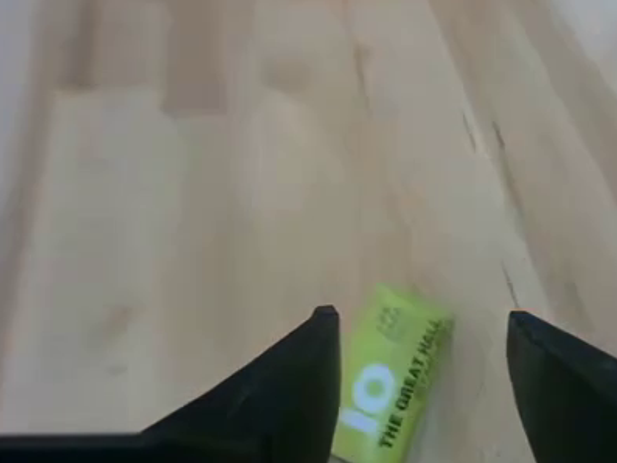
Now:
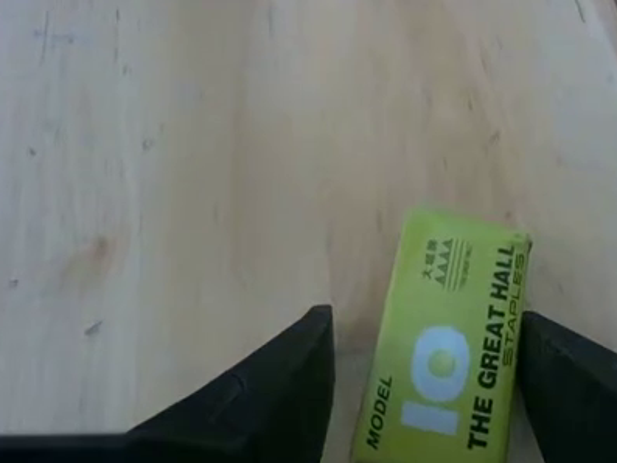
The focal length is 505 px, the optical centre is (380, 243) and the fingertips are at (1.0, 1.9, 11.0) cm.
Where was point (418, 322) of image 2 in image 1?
[366, 358]
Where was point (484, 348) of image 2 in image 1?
[404, 383]
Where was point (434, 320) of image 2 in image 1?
[376, 359]
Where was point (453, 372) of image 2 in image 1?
[381, 395]
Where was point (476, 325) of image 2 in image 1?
[402, 367]
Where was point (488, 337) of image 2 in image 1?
[409, 377]
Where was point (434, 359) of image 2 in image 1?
[370, 385]
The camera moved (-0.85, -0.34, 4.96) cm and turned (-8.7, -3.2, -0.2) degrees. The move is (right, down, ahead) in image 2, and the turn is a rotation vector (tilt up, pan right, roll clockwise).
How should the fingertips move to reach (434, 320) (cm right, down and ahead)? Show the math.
Match in image 1: (376, 359)
Lens distortion: small
Corrected for the turn = (376, 359) rotated by (8.7, 3.2, 0.2) degrees = (404, 281)
Parallax in y = 281 - 320 = -39 px
Pixels from centre = 281 - 243 = 38 px
Depth = (focal length * move down - pixels from centre * move ahead) / parallax = (505 * (-0.34) - 38 * 4.96) / (-39) = (-171.7 - 188.48) / (-39) = -360.18 / (-39) = 9.2 cm
Right of the camera = (x - centre x) * depth / focal length = (434 - 380) * 9.2 / 505 = 1.0 cm
Down from the camera = (y - centre y) * depth / focal length = (320 - 243) * 9.2 / 505 = 1.4 cm
Offset = (right, down, depth) - fingertips = (1.0, 1.4, 9.2) - (1.0, 1.9, 11.0) = (0.0, -0.5, -1.8) cm
Between the fingers? maybe
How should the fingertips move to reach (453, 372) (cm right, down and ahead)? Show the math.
Match in image 1: (381, 395)
Lens distortion: small
Corrected for the turn = (381, 395) rotated by (8.7, 3.2, 0.2) degrees = (408, 315)
Parallax in y = 315 - 372 = -57 px
Pixels from centre = 315 - 243 = 72 px
Depth = (focal length * move down - pixels from centre * move ahead) / parallax = (505 * (-0.34) - 72 * 4.96) / (-57) = (-171.7 - 357.12) / (-57) = -528.82 / (-57) = 9.3 cm
Right of the camera = (x - centre x) * depth / focal length = (453 - 380) * 9.3 / 505 = 1.3 cm
Down from the camera = (y - centre y) * depth / focal length = (372 - 243) * 9.3 / 505 = 2.4 cm
Offset = (right, down, depth) - fingertips = (1.3, 2.4, 9.3) - (1.0, 1.9, 11.0) = (0.3, 0.5, -1.7) cm
Between the fingers? yes
